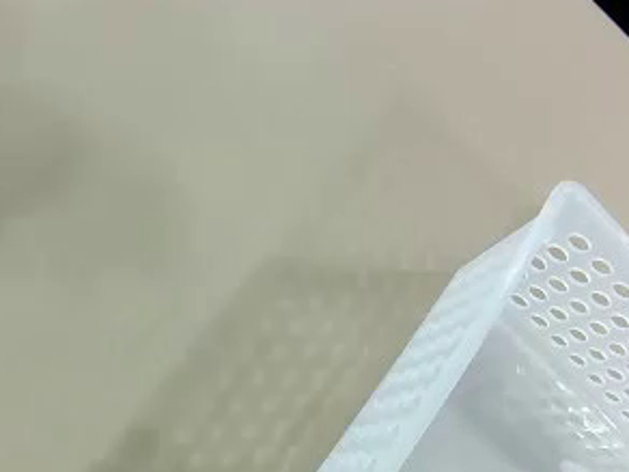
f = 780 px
In the actual world, pixel (50, 384) is how far from pixel (408, 335)? Report lengths in m.
around 0.134 m
In the actual world, pixel (242, 326) is how far from pixel (546, 367)? Report lengths in m.
around 0.131 m
In the actual world, pixel (360, 188) is how far from pixel (123, 177)? Report lengths in m.
around 0.091 m
Which is nearer to the camera, would you say: pixel (50, 384) or pixel (360, 188)?
pixel (50, 384)
I want to know how far pixel (408, 335) is from the camera. Report lengths in m.
around 0.295 m
From this vantage point, how far off is pixel (367, 300)? Report lengths in m.
around 0.293 m
